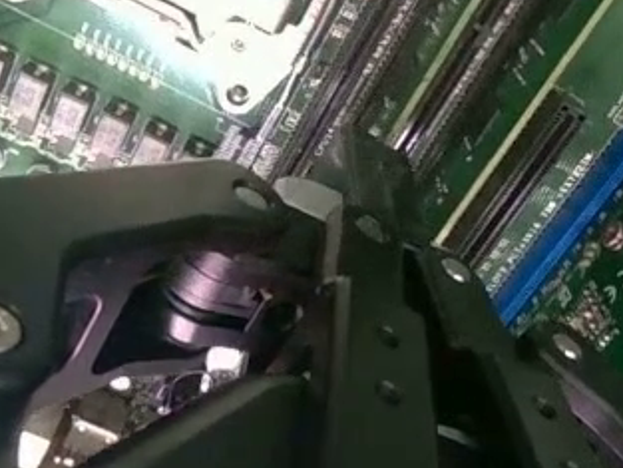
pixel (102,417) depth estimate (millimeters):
220
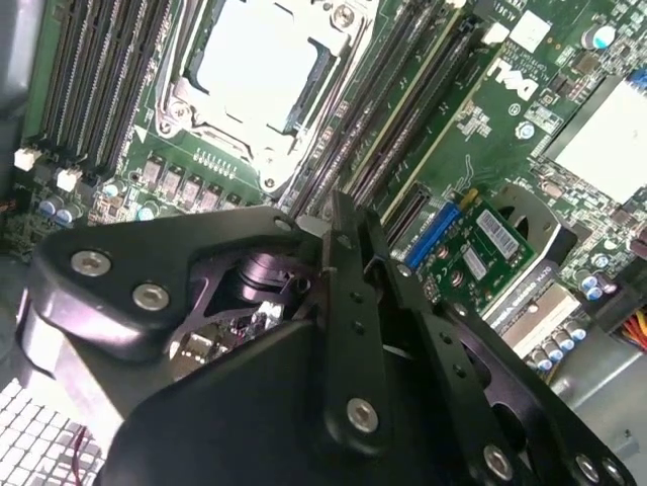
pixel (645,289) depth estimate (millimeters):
202
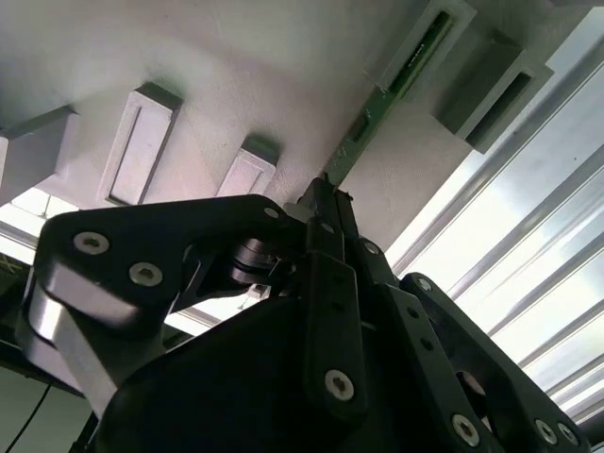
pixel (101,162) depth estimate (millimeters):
173
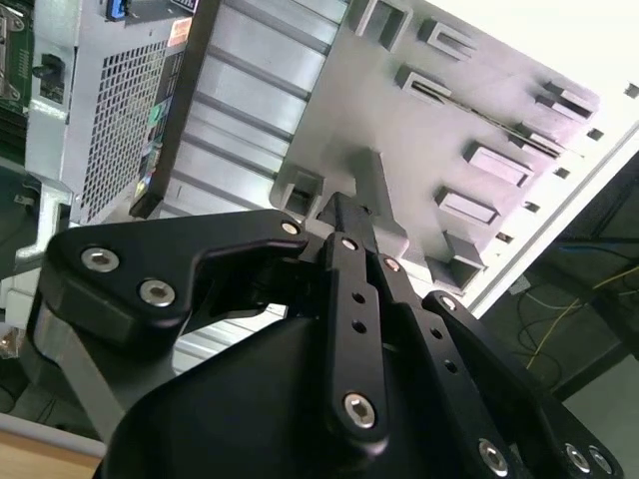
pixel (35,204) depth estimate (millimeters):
326
